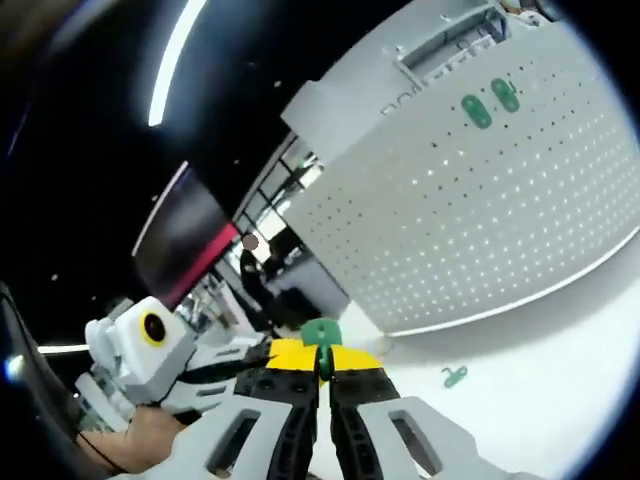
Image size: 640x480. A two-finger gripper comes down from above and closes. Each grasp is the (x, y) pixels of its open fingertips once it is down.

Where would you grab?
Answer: [[439, 389], [474, 366]]

